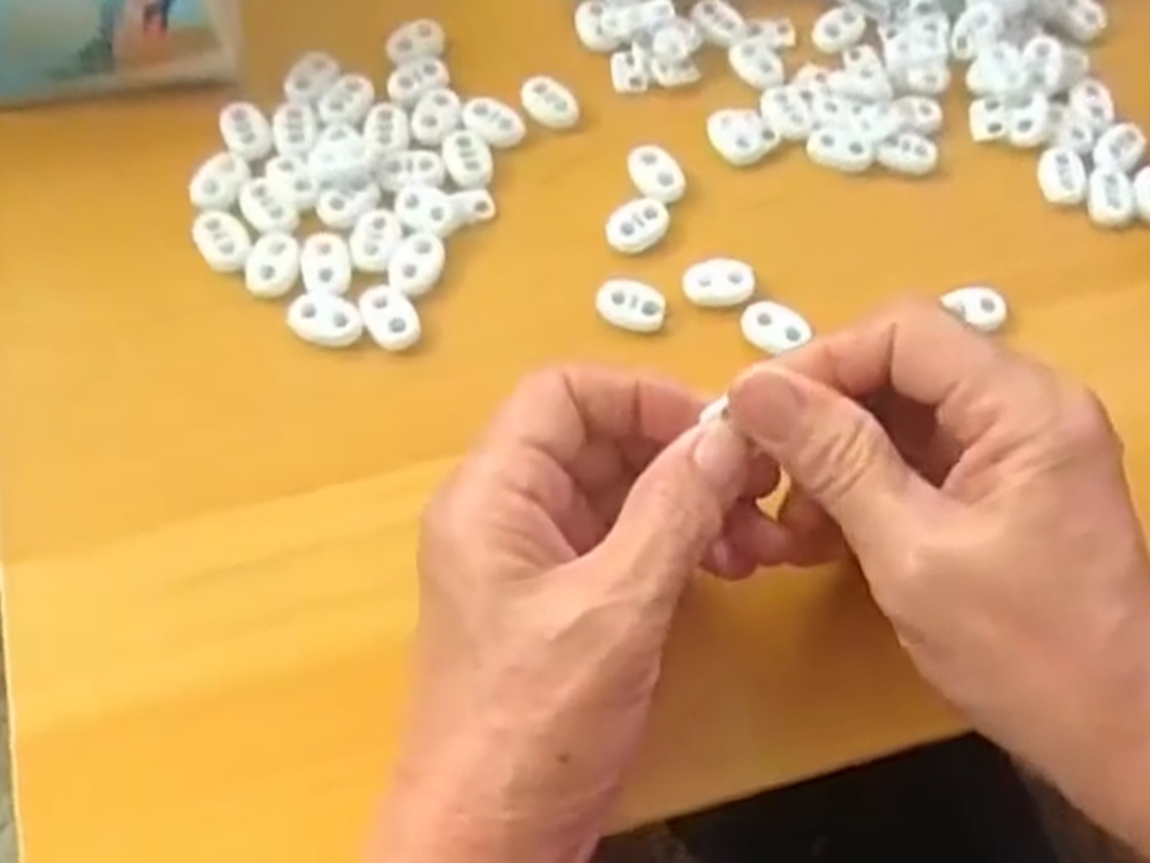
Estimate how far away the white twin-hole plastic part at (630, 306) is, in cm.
38.0
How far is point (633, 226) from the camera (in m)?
0.395
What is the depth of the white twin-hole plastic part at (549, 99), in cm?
41.8
